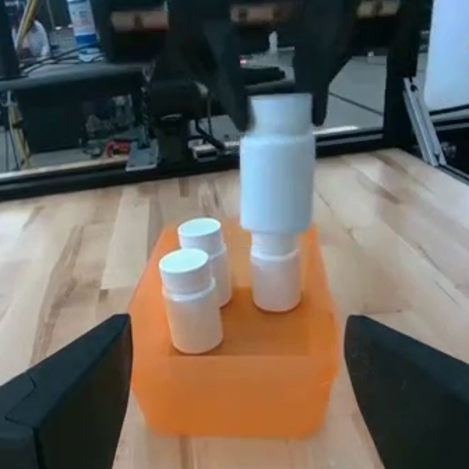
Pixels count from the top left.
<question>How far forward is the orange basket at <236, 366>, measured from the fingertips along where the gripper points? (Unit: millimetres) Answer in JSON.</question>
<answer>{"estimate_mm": 110}</answer>
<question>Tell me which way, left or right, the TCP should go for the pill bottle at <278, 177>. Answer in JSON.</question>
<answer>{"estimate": "right"}</answer>
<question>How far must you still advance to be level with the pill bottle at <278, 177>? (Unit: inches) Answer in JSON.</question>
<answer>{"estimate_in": 5.0}</answer>
